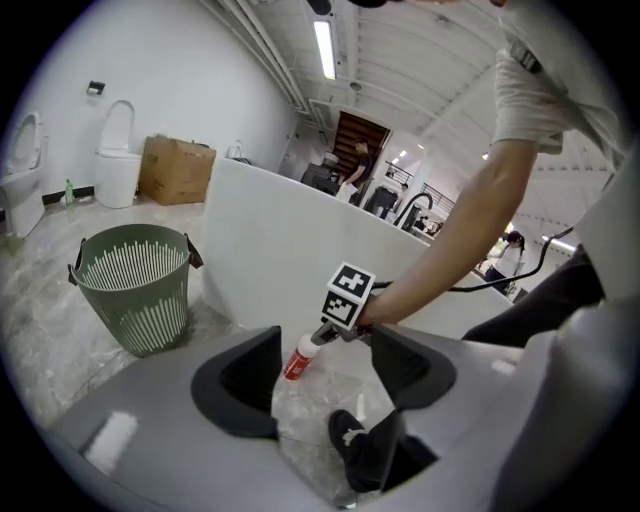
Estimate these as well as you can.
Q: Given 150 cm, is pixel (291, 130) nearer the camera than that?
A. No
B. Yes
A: A
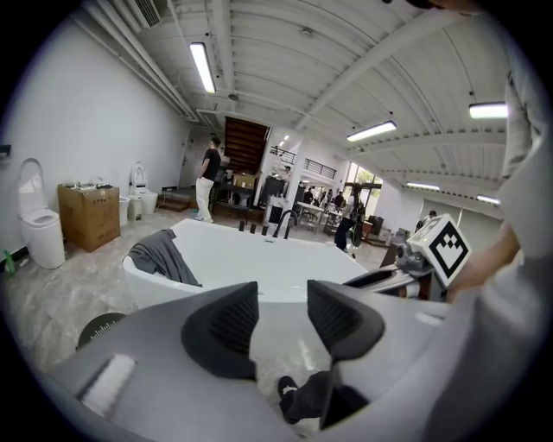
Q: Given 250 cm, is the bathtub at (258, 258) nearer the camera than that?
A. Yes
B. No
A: A
